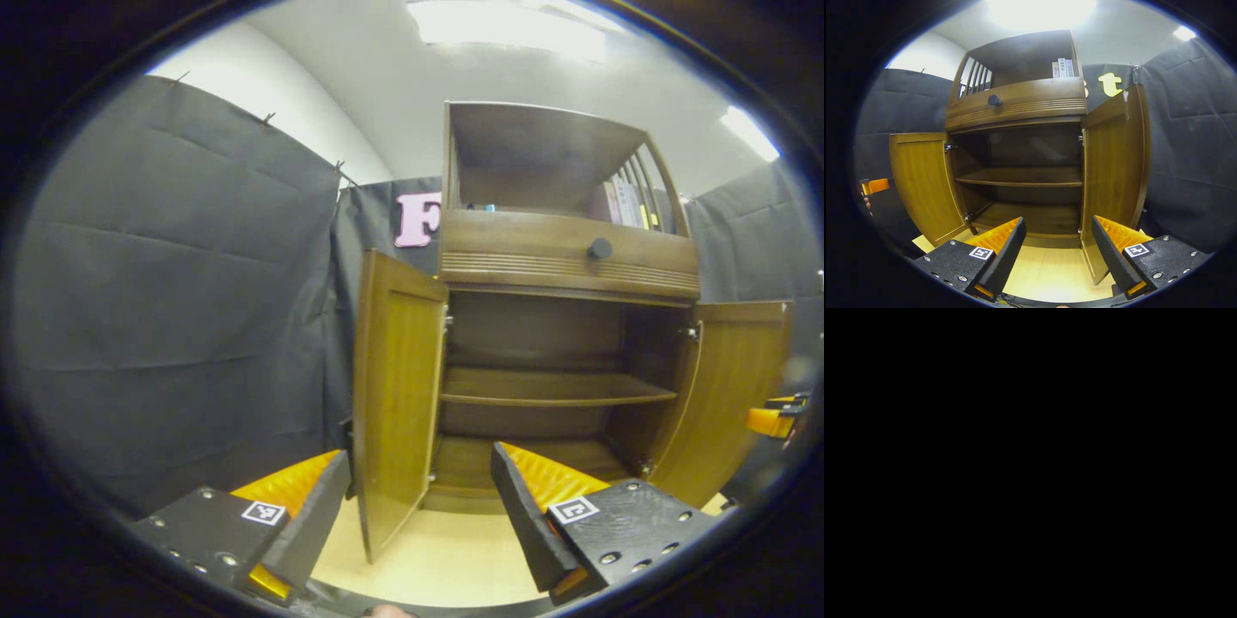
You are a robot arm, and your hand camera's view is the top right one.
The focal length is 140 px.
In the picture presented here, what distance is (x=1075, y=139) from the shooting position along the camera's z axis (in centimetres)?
67.9

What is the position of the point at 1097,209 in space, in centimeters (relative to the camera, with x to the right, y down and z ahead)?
(14.1, 14.1, 25.5)

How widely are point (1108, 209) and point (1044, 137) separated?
57.3cm

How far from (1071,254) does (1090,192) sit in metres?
0.354

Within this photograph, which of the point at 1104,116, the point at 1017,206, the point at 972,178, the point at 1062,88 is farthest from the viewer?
the point at 1017,206

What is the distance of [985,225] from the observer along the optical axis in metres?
0.536

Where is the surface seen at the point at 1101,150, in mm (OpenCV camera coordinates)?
(131, -8, 234)

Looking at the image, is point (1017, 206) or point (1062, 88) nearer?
point (1062, 88)

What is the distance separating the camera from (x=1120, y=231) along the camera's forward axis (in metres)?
0.081

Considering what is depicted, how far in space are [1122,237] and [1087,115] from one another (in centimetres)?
29.9

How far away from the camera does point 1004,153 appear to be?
79.4 cm

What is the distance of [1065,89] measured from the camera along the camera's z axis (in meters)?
0.356

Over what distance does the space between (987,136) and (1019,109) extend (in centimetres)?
47.7

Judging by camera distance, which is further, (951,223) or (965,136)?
(965,136)

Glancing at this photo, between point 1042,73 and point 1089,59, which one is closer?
point 1042,73

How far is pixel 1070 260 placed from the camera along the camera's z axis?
360 millimetres

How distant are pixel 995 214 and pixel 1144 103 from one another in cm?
76.7

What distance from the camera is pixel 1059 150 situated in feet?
2.316

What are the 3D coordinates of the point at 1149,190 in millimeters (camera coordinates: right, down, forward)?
(805, 294, 661)

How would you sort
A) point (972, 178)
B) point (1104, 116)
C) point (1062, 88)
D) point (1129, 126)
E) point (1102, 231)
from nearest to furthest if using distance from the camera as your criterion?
point (1102, 231), point (1129, 126), point (1104, 116), point (1062, 88), point (972, 178)

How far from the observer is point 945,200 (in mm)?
459

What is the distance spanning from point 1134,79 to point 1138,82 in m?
0.053

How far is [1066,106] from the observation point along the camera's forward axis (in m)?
0.359
